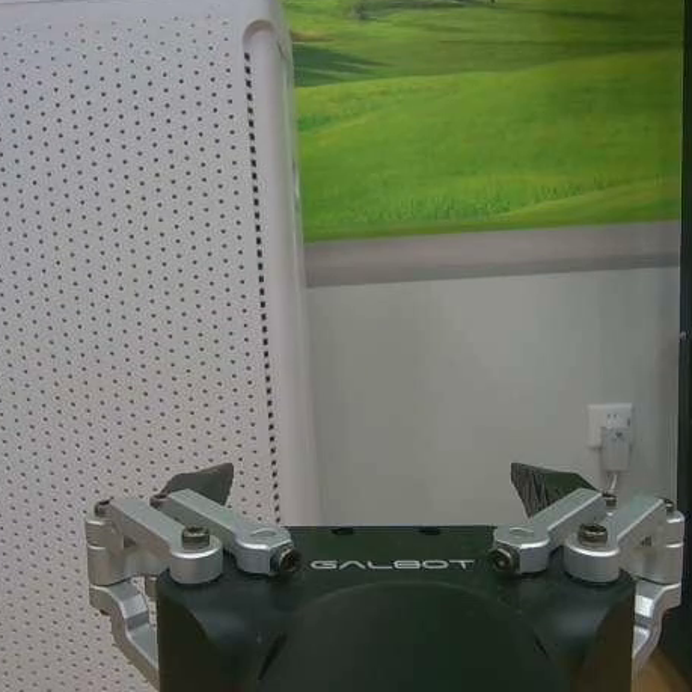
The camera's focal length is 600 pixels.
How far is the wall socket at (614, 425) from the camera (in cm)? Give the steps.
Actual size ~ 7.8 cm
Opposite edges: (588, 425), (632, 425)
Apparent size = 632 - 588 = 44 px
Depth = focal length * actual size / apparent size = 600 * 7.8 / 44 = 106.4 cm
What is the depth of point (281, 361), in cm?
66.8
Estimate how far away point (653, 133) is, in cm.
106.0
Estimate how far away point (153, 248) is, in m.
0.636
